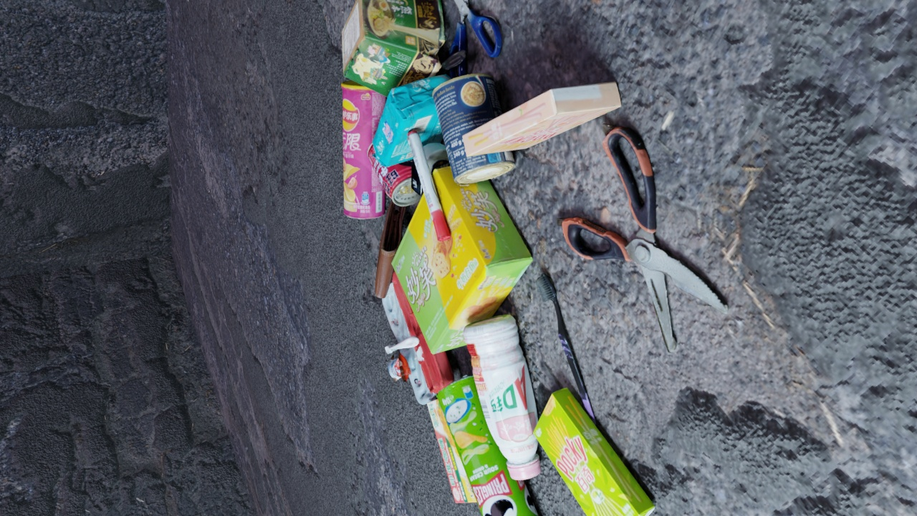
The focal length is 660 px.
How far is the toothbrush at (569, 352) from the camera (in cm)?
73.5
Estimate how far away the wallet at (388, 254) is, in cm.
101.2
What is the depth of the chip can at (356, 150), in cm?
104.5
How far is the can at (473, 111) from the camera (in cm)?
77.0
